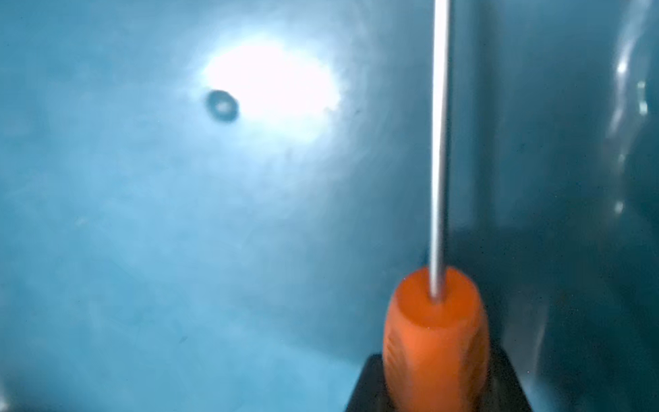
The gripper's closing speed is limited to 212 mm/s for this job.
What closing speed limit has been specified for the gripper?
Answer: 212 mm/s
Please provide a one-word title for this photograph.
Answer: Screwdriver
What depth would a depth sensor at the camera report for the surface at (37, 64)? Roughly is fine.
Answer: 9 cm
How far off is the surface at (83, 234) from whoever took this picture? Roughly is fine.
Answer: 10 cm
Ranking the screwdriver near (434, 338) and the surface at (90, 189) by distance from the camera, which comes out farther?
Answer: the surface at (90, 189)
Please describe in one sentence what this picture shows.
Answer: A screwdriver with an orange handle and a slender metal shaft is seen against a glossy blue surface, with a small dark round mark or object near a bright reflection.
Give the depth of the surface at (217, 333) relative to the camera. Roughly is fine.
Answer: 11 cm
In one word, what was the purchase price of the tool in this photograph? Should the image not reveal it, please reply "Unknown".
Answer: Unknown
